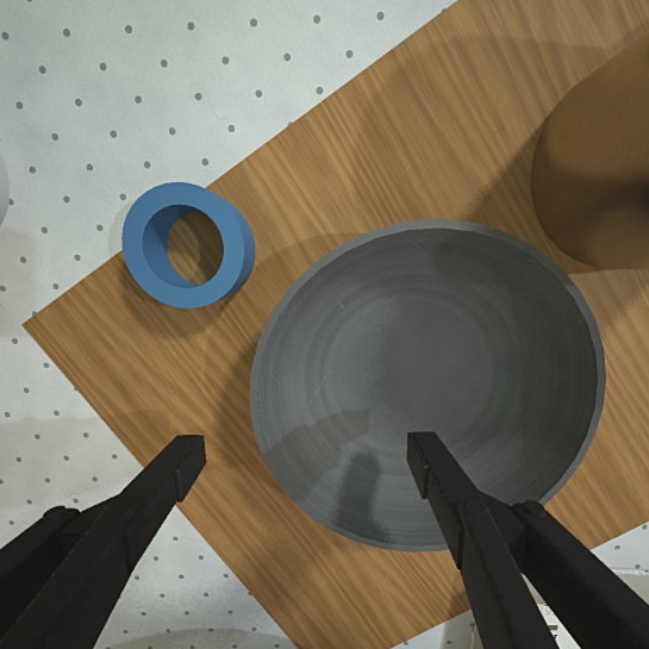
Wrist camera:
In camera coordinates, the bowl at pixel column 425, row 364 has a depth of 14.9 centimetres.
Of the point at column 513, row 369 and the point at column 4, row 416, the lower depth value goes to the point at column 513, row 369.
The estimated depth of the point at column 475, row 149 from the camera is 13.5 centimetres.
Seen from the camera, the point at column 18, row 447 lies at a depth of 16.8 centimetres.
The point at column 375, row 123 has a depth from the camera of 13.4 centimetres.
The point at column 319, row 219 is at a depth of 14.2 centimetres.
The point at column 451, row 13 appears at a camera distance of 12.6 centimetres.
